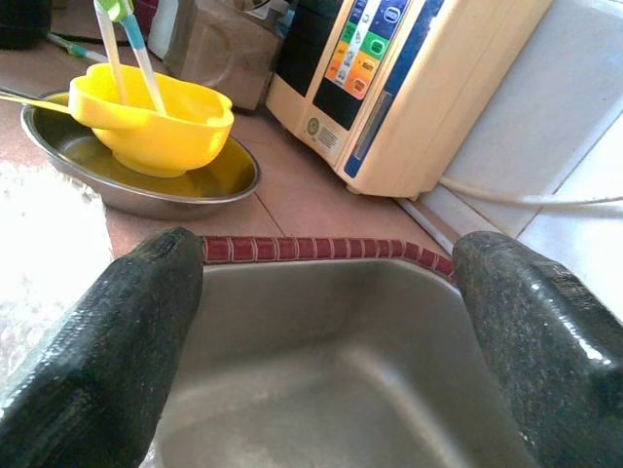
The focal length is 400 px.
Between the surface at <500, 381> and the surface at <257, 70>, the distance is 47 cm.
In camera coordinates, the surface at <473, 65> has a depth of 37 cm.
Of the surface at <257, 70> and the surface at <387, 240>, the one with the larger depth is the surface at <257, 70>.
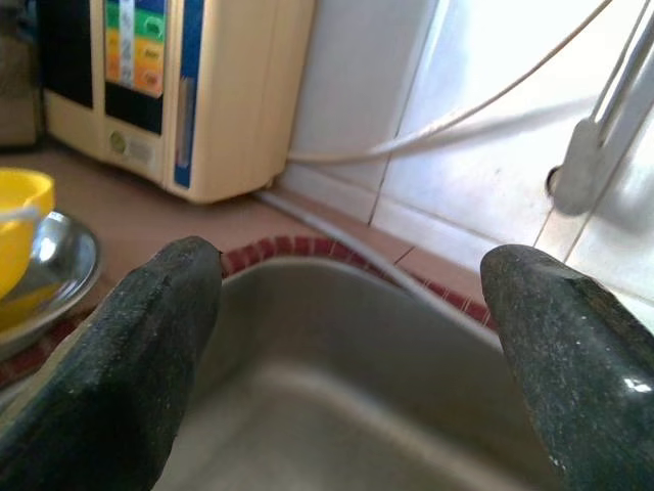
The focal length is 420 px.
Between the surface at <388, 46> and the surface at <648, 130>, the distance is 23 cm.
In camera coordinates, the surface at <89, 256> has a depth of 23 cm.
Of the surface at <648, 130> and the surface at <388, 46>, the one with the larger depth is the surface at <388, 46>.
